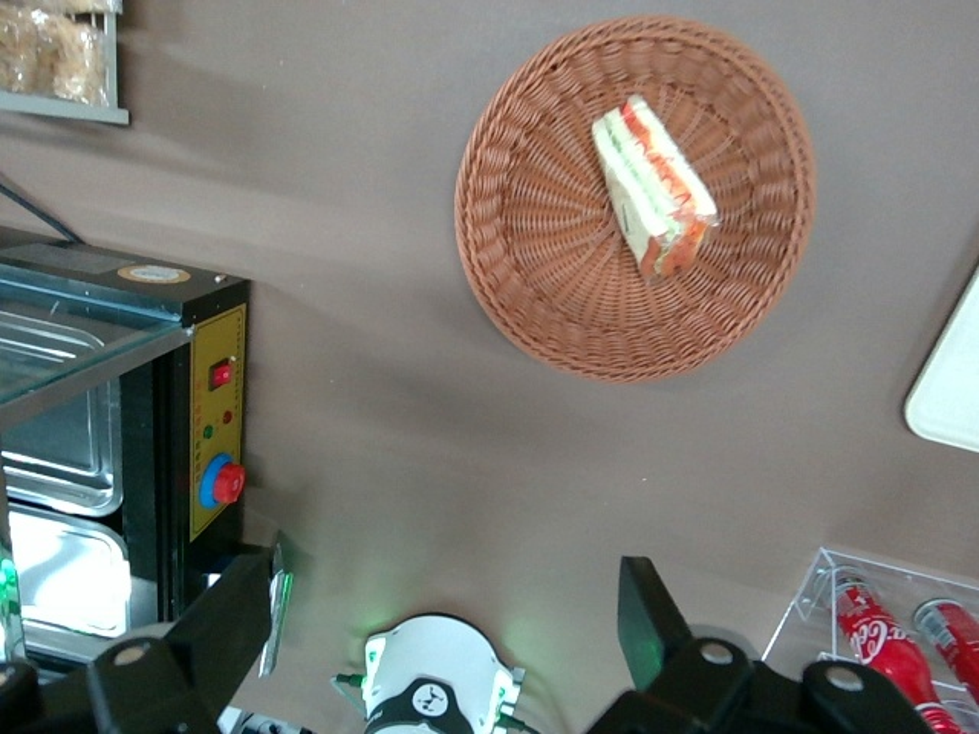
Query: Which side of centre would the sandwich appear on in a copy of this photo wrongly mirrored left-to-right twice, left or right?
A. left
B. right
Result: B.
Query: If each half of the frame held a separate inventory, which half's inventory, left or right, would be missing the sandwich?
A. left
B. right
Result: A.
